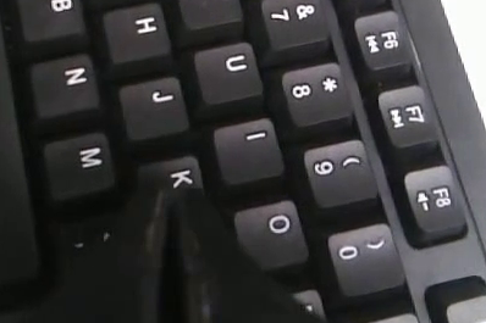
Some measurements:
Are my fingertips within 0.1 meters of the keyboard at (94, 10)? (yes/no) Yes
